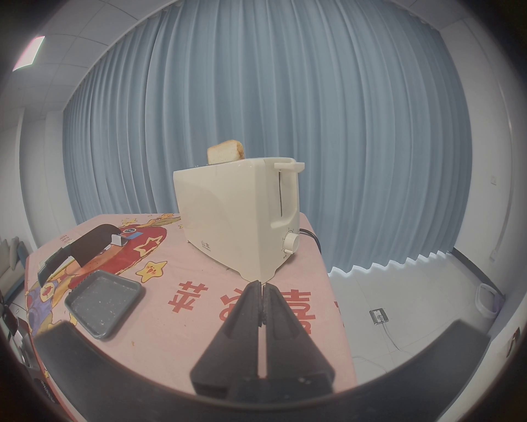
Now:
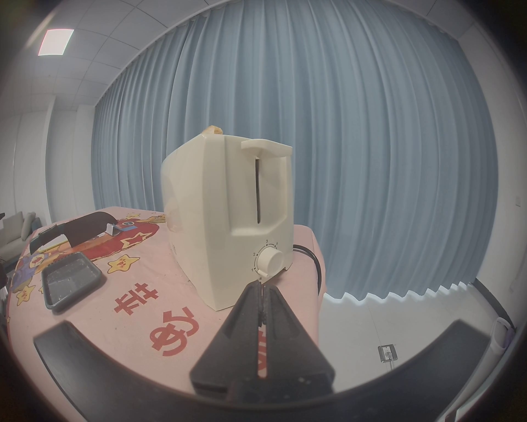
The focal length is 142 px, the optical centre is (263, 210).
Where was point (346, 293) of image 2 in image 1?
[334, 267]
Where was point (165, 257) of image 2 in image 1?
[192, 255]
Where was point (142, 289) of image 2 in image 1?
[189, 286]
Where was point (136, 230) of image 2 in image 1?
[144, 236]
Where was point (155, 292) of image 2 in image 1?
[202, 285]
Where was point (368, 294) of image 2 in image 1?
[354, 266]
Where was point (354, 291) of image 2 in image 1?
[341, 264]
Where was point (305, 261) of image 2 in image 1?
[308, 240]
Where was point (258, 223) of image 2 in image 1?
[281, 216]
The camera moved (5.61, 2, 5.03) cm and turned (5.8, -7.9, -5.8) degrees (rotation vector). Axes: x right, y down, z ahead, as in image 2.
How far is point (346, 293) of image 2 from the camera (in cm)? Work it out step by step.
In image 1: (334, 267)
Lens distortion: too large to triangulate
Depth by eye ~ 94.7 cm
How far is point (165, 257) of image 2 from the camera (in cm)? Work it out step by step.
In image 1: (192, 255)
Lens distortion: too large to triangulate
Depth by eye ~ 20.8 cm
